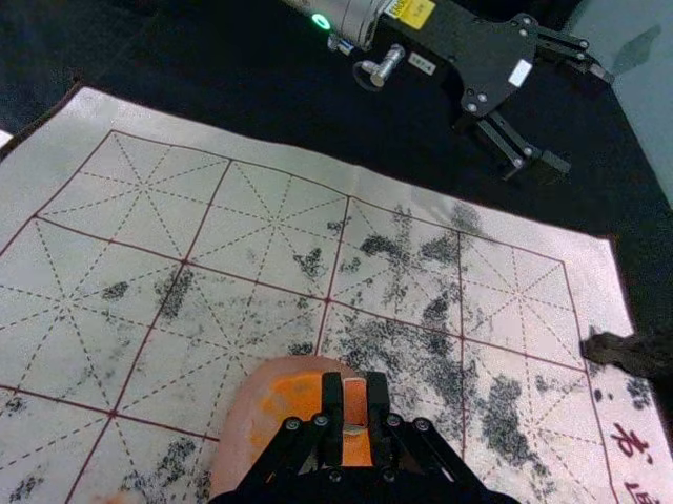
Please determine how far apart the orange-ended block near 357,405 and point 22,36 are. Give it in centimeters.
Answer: Roughly 91.6 cm in a straight line.
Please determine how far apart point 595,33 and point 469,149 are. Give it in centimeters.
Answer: Roughly 45.4 cm in a straight line.
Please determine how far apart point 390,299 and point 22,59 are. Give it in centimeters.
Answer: Roughly 85.4 cm in a straight line.
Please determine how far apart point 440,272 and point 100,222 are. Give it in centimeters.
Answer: Roughly 24.5 cm in a straight line.
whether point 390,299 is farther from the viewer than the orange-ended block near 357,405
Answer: Yes
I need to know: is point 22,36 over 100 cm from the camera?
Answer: No
